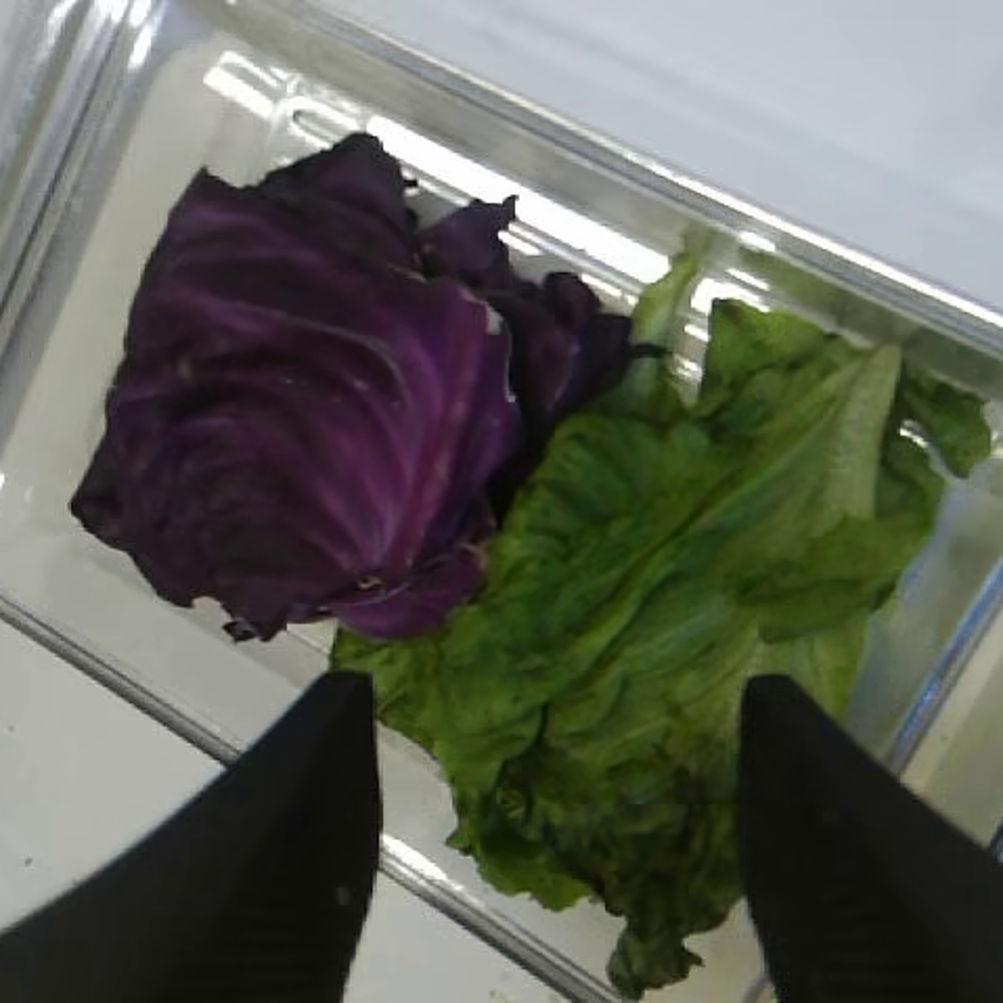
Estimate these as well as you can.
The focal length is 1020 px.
The real width of the cabbage located at <317, 428> is roughly 9.0 cm.
